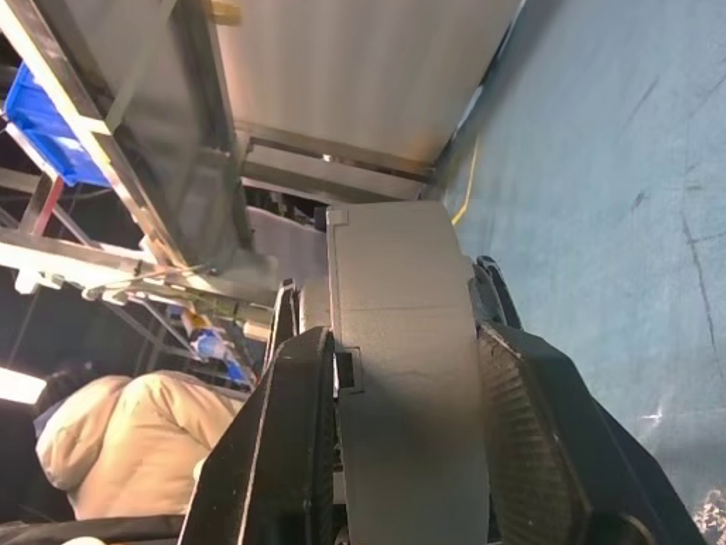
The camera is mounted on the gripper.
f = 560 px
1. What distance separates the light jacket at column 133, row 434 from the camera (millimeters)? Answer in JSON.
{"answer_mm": 1137}
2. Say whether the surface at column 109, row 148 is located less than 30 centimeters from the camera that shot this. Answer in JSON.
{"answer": false}
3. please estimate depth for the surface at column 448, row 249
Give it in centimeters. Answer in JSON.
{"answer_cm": 10.9}
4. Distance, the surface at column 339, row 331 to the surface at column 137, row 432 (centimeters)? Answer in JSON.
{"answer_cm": 119.0}
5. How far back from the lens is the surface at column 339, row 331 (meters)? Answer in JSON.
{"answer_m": 0.097}
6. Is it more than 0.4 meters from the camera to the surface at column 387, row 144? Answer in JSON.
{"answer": true}
